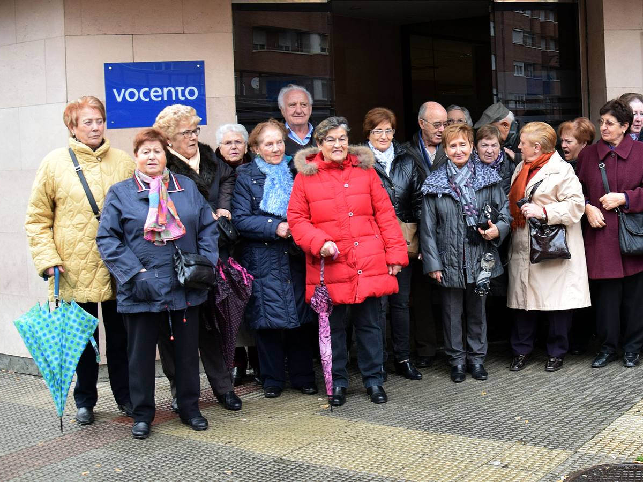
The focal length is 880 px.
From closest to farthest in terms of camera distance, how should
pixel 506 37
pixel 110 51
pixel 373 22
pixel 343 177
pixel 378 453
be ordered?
pixel 378 453, pixel 343 177, pixel 110 51, pixel 506 37, pixel 373 22

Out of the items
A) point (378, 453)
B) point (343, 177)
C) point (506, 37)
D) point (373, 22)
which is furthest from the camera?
point (373, 22)

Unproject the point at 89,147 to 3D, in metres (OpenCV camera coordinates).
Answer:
(-1.44, -0.59, 5.61)

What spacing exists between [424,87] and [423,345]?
7175mm

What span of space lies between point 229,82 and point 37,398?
2841 mm

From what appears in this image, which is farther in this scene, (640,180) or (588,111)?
(588,111)

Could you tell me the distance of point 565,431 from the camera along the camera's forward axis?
5133 millimetres

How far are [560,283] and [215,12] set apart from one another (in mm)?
3485

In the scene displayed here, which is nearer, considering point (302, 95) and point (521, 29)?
point (302, 95)

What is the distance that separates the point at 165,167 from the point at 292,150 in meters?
1.50

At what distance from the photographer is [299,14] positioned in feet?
25.1

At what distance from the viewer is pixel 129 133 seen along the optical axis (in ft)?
23.1

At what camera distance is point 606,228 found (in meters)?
6.38

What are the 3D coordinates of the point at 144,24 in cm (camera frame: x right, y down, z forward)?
(-139, -171, 706)

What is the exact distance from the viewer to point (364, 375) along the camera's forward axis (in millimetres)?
6050

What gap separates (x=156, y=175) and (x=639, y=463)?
10.5 ft

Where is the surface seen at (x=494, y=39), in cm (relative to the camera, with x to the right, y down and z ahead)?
(164, -192, 824)

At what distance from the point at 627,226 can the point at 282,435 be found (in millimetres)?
2942

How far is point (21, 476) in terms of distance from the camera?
4932mm

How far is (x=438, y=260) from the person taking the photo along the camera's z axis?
6229mm

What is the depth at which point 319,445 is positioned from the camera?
5.12 m

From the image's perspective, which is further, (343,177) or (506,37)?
(506,37)

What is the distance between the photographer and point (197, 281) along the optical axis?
5.24 meters
